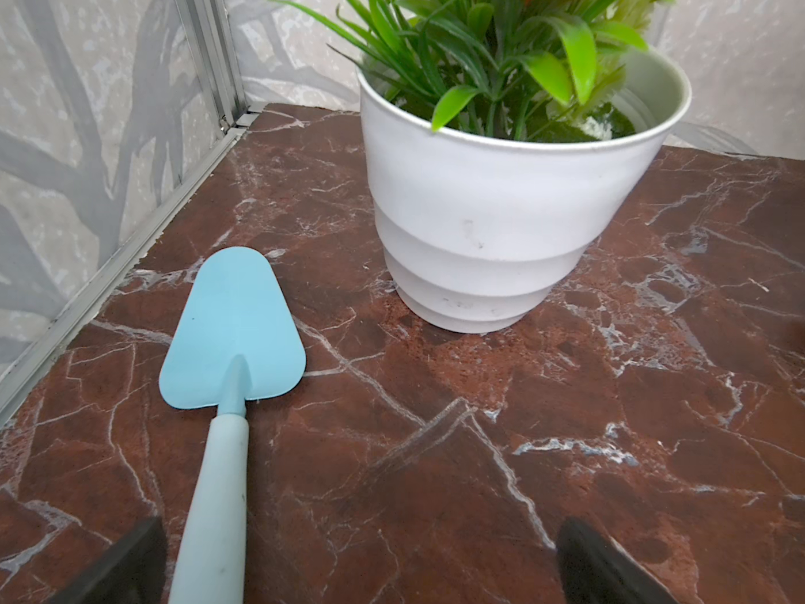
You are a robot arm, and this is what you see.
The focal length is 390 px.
### How far sideways must you move the gripper to be aligned with the light blue trowel at column 234, row 324 in inches?
2.8 in left

